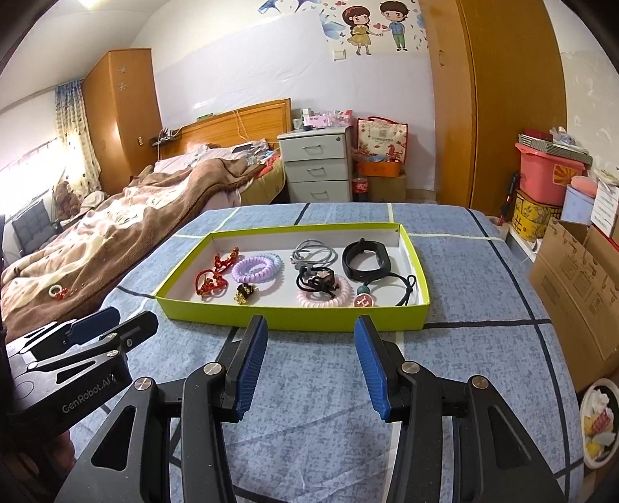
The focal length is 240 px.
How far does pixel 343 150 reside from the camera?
1270 mm

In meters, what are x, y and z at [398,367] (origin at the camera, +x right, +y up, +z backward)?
(0.032, -0.041, -0.076)

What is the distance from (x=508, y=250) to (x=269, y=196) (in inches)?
47.64

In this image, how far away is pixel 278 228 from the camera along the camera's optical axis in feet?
1.087

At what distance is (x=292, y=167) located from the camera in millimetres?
1396

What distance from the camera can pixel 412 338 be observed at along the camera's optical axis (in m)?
0.187

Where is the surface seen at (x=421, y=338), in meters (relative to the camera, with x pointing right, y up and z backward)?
(0.097, -0.075, -0.185)

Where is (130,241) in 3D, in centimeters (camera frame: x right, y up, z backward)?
(-57.1, 4.0, -61.9)

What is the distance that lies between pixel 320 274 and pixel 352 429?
157 mm

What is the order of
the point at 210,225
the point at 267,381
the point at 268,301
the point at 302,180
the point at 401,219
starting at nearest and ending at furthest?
the point at 267,381 → the point at 268,301 → the point at 401,219 → the point at 210,225 → the point at 302,180

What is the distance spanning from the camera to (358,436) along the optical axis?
125 millimetres

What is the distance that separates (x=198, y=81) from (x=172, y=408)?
2447 millimetres

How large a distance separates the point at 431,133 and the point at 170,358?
1.876 metres

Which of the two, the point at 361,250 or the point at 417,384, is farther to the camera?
the point at 361,250

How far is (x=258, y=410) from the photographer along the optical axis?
14.9 cm

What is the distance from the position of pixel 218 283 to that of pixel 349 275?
155 mm

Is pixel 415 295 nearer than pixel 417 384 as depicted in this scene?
No

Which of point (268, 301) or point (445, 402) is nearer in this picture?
point (445, 402)

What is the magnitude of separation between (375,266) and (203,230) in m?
0.334

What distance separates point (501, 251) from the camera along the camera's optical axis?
0.867ft

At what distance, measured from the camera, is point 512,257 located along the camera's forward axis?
0.817 ft

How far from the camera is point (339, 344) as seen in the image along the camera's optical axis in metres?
0.195

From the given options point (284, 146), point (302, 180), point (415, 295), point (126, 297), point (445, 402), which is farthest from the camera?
point (302, 180)
